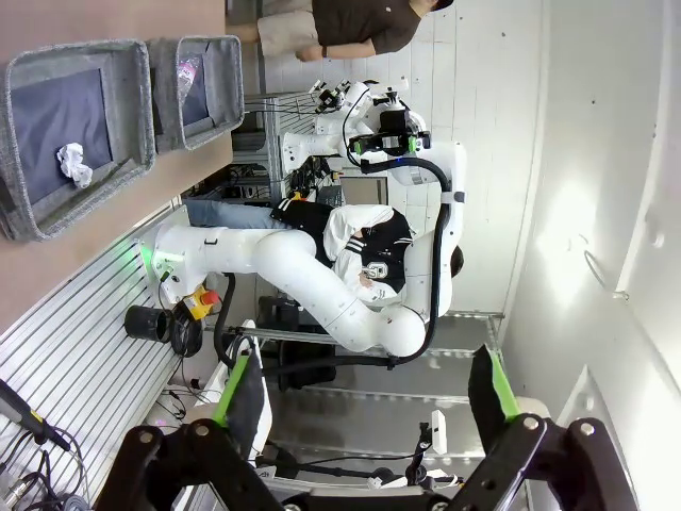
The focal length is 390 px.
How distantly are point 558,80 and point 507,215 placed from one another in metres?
1.446

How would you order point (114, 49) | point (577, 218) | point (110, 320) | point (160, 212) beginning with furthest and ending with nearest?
point (577, 218) > point (160, 212) > point (110, 320) > point (114, 49)

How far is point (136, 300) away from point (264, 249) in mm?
355

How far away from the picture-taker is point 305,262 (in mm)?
848

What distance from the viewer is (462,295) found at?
13.710 ft

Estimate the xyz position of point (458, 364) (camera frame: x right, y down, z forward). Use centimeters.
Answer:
(120.3, 108.9, 386.8)

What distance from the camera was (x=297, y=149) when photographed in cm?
206.6

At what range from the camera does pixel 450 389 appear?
142.67 inches

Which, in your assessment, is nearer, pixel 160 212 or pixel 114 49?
pixel 114 49

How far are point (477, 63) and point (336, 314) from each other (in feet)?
9.904

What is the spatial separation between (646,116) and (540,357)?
7.583 ft

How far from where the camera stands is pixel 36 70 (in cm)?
33.8

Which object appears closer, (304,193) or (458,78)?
(304,193)

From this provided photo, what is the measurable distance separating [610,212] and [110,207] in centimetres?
261.3

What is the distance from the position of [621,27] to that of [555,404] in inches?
111.98

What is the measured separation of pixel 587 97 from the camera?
225.7 centimetres

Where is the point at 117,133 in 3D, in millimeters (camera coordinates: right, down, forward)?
(-375, -211, 538)

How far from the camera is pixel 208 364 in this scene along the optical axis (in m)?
1.291

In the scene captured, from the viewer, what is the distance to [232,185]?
2647 millimetres

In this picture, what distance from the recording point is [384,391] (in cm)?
358.2

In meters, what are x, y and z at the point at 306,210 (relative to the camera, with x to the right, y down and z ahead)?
(-0.179, -0.246, 1.842)

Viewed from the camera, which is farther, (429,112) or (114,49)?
(429,112)

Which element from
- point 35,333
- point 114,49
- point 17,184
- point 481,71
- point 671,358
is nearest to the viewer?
point 17,184
